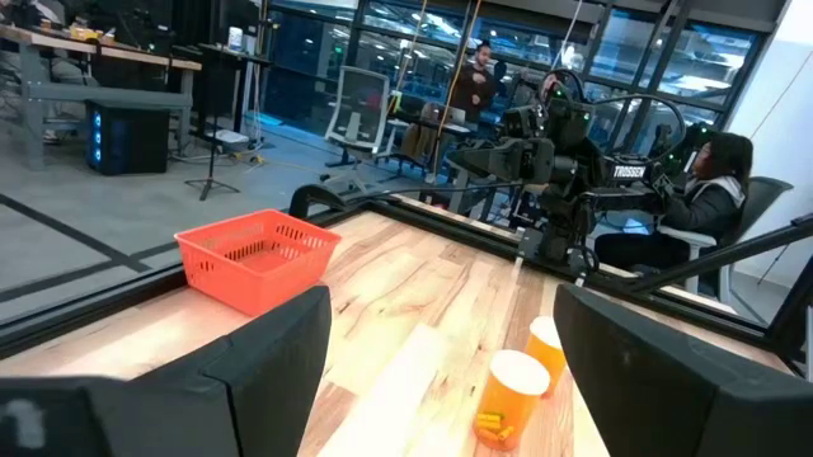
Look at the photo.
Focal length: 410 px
Name the horizontal direction in the image that the white cap @ x=517, y=370 should be moved to align with the gripper.

left

To be centred horizontally in the shot, must the basket @ x=255, y=255 move to the right or to the left?

right

In the photo, compared with the white cap @ x=517, y=370, is the basket @ x=255, y=255 down or up?

up

Moving the gripper 30 centimeters ahead, are its fingertips carried past the white cap @ x=517, y=370? True or false?

true

